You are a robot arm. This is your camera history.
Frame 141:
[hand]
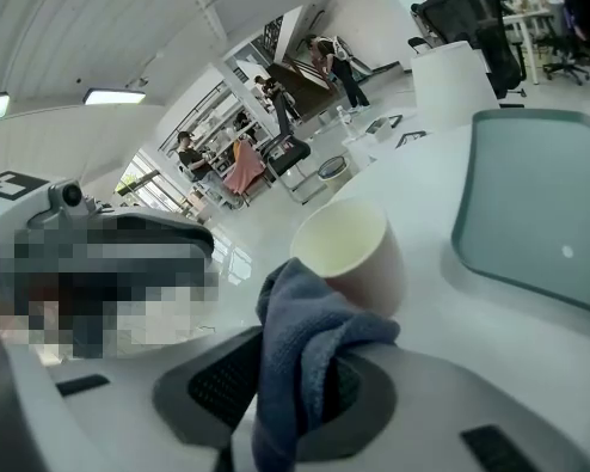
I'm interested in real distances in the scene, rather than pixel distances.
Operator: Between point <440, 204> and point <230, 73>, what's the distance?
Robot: 170.0 inches
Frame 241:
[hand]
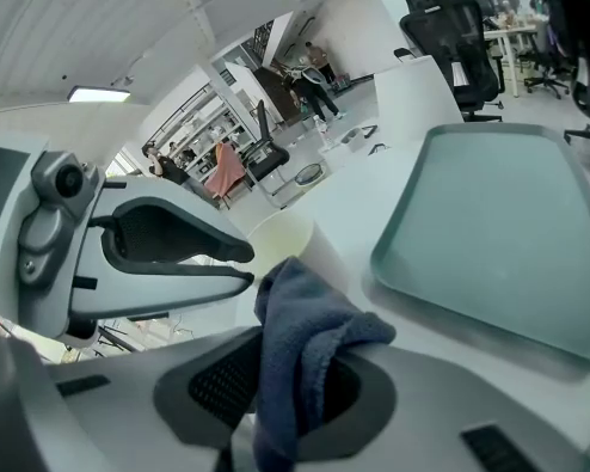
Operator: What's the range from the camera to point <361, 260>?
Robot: 8.0 inches
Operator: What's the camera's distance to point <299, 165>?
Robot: 98.4 inches
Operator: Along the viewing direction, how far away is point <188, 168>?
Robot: 127.6 inches
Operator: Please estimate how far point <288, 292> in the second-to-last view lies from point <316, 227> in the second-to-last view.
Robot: 2.9 inches
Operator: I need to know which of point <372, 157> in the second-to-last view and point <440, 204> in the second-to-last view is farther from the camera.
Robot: point <372, 157> in the second-to-last view
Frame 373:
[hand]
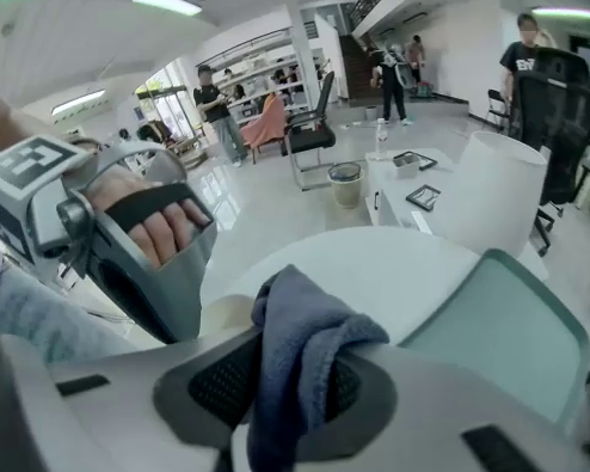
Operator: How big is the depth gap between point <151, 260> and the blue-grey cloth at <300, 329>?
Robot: 0.9 inches
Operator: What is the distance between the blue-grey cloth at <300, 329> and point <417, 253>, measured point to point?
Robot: 9.8 inches
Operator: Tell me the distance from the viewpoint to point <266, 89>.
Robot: 108.6 inches
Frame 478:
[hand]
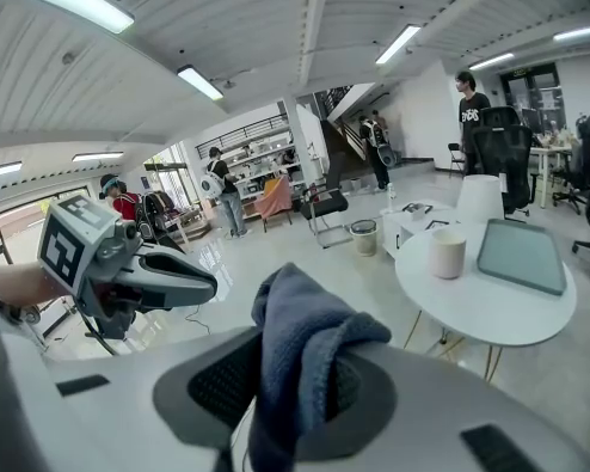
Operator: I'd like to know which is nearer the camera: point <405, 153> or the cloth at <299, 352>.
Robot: the cloth at <299, 352>
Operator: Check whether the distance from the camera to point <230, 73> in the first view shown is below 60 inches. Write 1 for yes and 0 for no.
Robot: 0
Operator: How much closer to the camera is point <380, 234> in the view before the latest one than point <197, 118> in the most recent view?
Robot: 119.7 inches
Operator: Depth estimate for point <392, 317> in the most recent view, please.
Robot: 39.6 inches
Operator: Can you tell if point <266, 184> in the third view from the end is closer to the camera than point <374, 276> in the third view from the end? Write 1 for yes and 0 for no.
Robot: 0
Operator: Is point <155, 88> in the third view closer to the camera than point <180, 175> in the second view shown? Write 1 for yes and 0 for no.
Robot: 0
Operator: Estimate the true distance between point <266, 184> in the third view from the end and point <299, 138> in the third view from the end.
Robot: 72.1 inches
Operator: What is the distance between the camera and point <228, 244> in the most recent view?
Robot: 120.6 inches
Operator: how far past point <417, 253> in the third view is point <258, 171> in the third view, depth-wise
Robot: 86.4 inches
